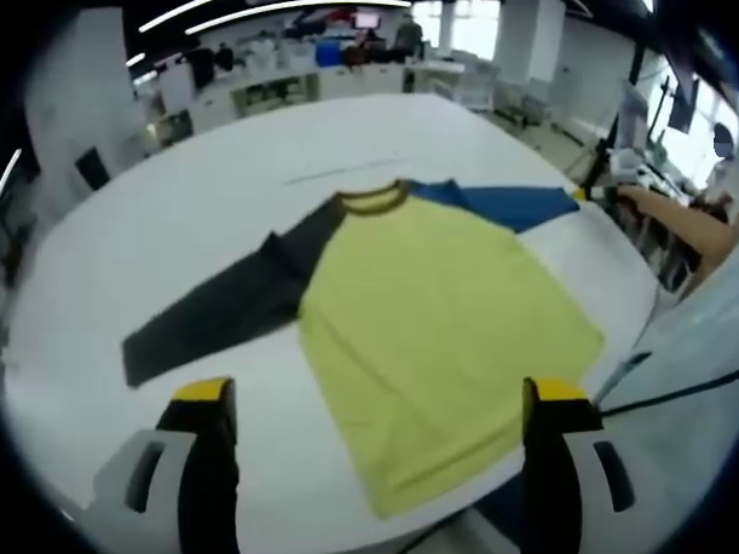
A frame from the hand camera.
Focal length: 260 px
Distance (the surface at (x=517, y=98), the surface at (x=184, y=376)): 152 inches
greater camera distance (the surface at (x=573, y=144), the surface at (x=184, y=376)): The surface at (x=573, y=144)
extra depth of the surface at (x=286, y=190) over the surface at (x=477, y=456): 10 inches
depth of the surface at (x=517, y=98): 92 inches
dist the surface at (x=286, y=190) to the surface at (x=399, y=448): 18 inches
